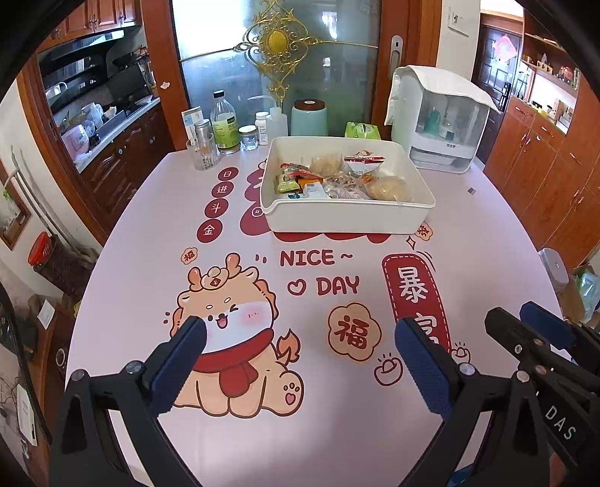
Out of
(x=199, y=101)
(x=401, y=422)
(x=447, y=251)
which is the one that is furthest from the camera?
(x=199, y=101)

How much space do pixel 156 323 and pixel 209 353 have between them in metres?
0.12

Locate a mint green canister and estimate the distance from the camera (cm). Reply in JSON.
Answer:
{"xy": [309, 116], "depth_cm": 55.8}

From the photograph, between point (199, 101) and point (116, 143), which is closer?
point (199, 101)

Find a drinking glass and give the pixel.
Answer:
(204, 151)

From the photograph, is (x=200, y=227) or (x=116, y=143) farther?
(x=116, y=143)

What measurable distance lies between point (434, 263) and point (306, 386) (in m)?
0.31

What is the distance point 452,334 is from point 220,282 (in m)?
0.40

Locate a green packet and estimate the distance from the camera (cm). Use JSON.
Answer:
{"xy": [362, 131], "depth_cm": 57.3}

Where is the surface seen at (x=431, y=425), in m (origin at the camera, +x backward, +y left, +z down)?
(-0.209, -0.186, 0.252)

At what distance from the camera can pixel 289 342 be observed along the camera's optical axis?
304 mm

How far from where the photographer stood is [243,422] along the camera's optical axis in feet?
0.75

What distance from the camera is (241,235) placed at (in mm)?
433

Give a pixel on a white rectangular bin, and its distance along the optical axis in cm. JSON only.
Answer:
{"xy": [284, 219], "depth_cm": 39.6}

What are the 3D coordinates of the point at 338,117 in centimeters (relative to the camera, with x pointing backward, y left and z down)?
(-68.6, -12.7, -42.0)

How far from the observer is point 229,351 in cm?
29.4

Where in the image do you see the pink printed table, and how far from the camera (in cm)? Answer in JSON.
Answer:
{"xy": [262, 432], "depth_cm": 22.2}

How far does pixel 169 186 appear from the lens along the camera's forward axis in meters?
0.56

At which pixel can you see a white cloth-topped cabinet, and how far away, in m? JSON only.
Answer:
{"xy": [439, 123], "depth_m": 0.479}

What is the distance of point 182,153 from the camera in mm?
678

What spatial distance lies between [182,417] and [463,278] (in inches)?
20.78

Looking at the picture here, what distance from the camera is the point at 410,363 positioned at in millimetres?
87

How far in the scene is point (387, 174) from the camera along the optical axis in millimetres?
556
